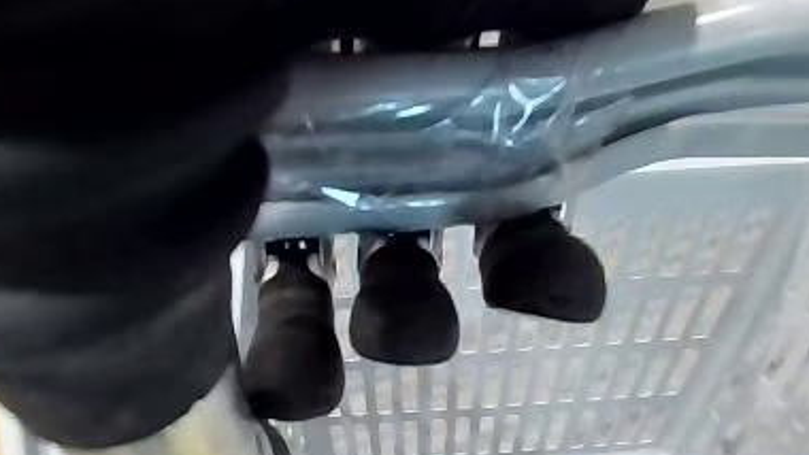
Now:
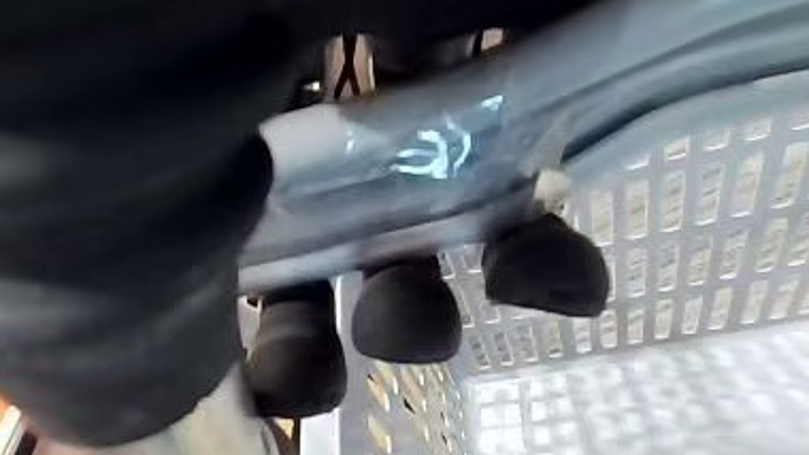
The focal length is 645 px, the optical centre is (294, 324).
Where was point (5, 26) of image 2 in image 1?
on the gripper
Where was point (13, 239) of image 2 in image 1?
on the gripper
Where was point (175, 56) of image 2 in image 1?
on the gripper
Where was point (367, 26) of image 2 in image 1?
on the gripper
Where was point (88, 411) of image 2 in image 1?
on the gripper
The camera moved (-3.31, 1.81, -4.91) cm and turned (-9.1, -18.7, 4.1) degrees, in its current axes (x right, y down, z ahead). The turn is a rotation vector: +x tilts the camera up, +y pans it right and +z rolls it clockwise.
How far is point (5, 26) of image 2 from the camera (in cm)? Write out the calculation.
In image 1: it moves with the camera, so can't triangulate
Estimated depth ≈ 4.2 cm
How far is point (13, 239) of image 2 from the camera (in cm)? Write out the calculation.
In image 1: it moves with the camera, so can't triangulate
Estimated depth ≈ 5.3 cm
